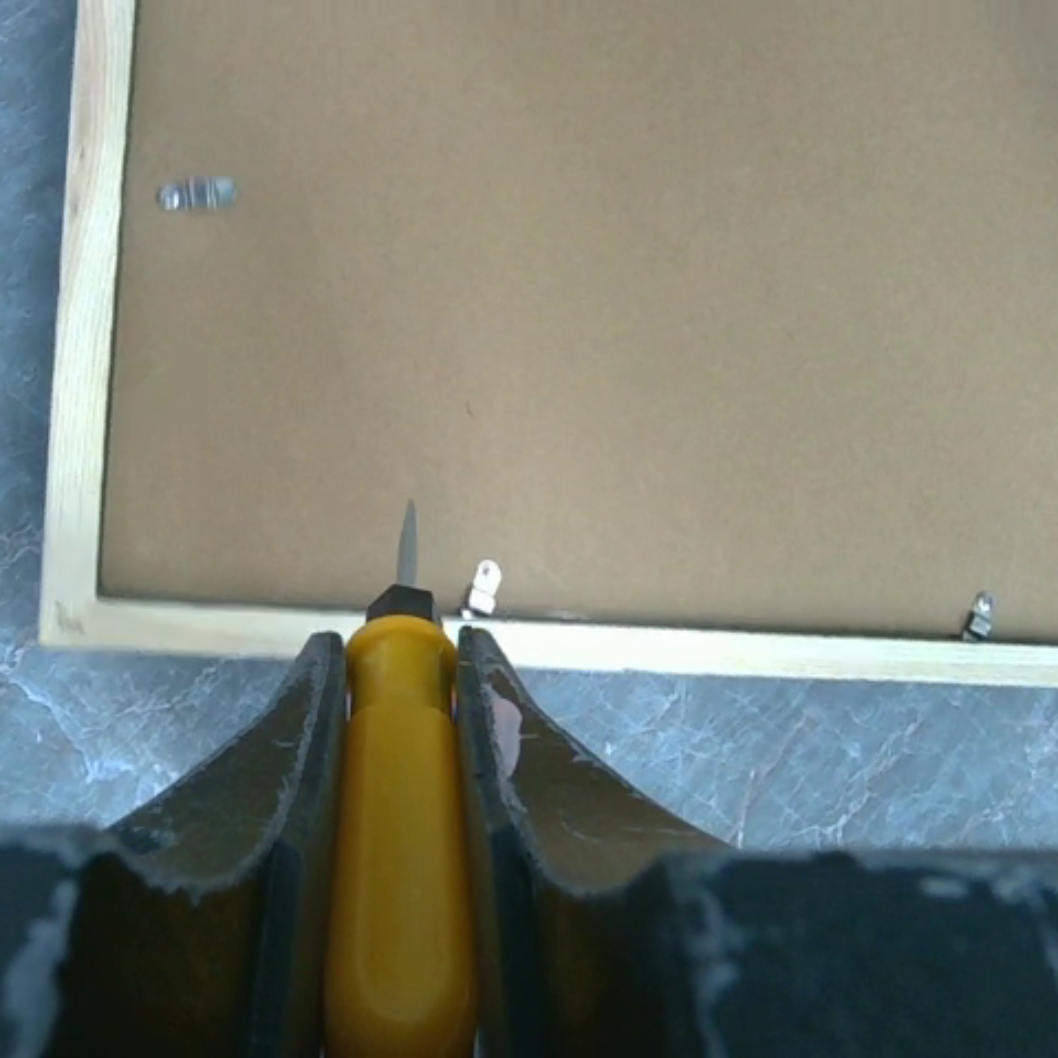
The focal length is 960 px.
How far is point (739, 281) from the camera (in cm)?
31.7
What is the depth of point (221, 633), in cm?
29.2
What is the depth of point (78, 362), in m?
0.277
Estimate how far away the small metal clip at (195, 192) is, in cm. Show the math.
Real span ≈ 2.3 cm
Edge pixels: (157, 196), (234, 190)
Apparent span = √((234 − 157)² + (196 − 190)²) = 77 px
Depth = focal length × real span ÷ apparent span = 960 × 2.3 ÷ 77 = 28.7 cm
